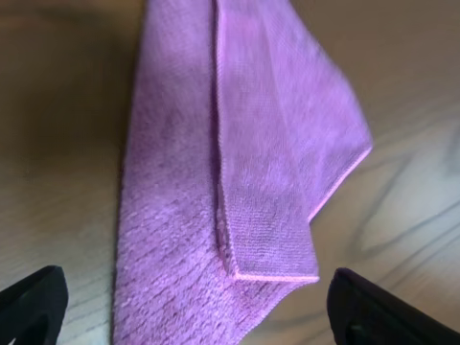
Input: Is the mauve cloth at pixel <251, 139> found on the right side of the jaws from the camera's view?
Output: Yes.
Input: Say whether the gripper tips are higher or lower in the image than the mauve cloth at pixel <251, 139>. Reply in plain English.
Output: The gripper tips are lower in the image.
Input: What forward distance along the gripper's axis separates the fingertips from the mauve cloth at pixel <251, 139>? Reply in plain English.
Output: To be level with the mauve cloth at pixel <251, 139>, the gripper must still advance 125 millimeters.
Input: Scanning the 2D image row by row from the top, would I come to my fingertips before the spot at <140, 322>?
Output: Yes.
